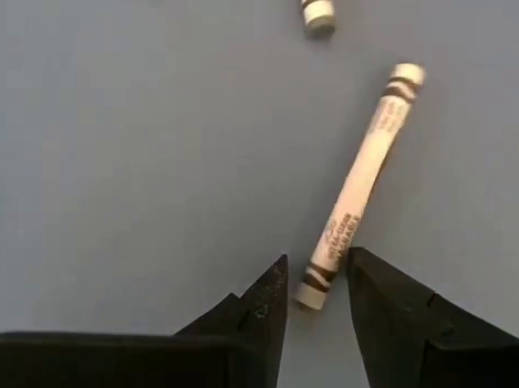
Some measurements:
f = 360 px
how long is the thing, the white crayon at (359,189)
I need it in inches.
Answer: Maybe 3.1 in.
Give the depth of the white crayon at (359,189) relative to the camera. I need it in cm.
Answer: 10.5 cm or so.
